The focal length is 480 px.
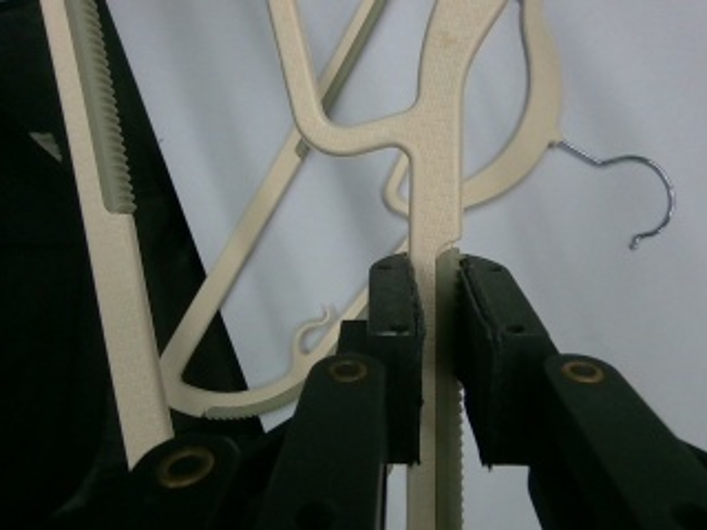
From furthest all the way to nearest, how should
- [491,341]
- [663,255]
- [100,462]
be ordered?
[100,462]
[663,255]
[491,341]

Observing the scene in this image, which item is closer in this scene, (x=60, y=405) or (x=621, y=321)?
(x=621, y=321)

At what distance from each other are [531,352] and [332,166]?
195mm

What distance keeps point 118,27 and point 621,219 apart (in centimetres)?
28.6

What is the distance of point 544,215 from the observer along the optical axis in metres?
0.252

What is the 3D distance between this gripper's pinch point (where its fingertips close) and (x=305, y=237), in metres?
0.142

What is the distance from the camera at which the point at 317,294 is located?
24.1 centimetres

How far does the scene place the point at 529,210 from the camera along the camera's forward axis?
252 millimetres

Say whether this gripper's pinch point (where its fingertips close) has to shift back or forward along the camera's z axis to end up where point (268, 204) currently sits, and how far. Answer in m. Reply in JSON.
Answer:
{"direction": "forward", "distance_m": 0.132}

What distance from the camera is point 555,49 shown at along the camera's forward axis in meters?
0.265

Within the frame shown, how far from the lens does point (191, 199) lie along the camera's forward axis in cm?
24.5

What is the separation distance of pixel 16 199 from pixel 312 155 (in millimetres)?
181

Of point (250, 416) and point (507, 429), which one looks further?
point (250, 416)

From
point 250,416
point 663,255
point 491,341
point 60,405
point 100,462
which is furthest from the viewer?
point 100,462

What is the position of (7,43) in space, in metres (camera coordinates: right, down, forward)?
(-0.241, -0.156, 0.355)

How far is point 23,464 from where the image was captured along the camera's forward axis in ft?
0.972

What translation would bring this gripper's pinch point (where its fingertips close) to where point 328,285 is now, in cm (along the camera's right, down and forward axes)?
(-3.0, 0.4, 13.1)

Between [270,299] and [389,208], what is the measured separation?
0.075 m

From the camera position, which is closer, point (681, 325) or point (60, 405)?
point (681, 325)

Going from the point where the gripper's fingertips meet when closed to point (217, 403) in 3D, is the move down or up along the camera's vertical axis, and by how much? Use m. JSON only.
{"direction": "down", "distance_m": 0.057}

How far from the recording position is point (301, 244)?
24.5 centimetres

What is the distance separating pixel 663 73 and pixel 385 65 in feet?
0.543

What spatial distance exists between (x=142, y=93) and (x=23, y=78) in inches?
6.35

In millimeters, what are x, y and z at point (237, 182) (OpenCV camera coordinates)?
(-58, -42, 248)

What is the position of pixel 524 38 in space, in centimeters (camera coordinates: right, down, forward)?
(9.7, -12.9, 26.4)

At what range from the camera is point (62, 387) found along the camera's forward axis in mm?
306

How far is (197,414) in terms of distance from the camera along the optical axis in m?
0.227
